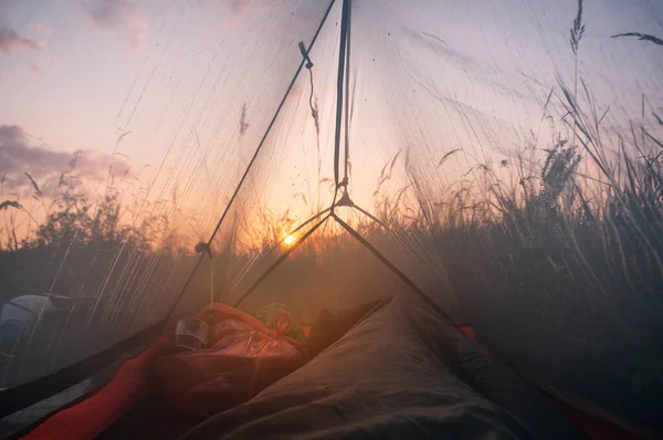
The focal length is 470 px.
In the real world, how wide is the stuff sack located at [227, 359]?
25.2 centimeters
